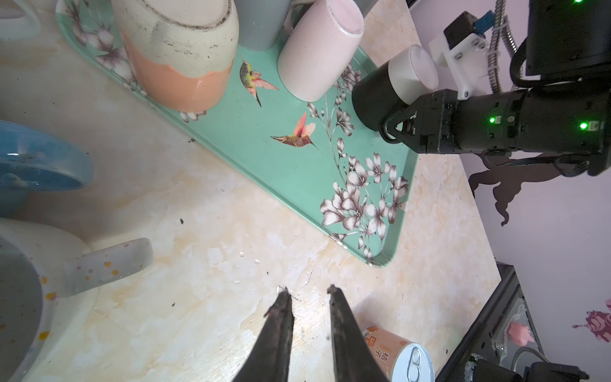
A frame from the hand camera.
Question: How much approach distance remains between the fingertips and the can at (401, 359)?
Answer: 6.4 cm

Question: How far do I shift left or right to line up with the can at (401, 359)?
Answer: 10.2 cm right

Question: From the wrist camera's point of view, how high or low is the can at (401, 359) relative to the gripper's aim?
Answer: 18.0 cm down

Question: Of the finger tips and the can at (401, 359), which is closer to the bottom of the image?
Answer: the can at (401, 359)

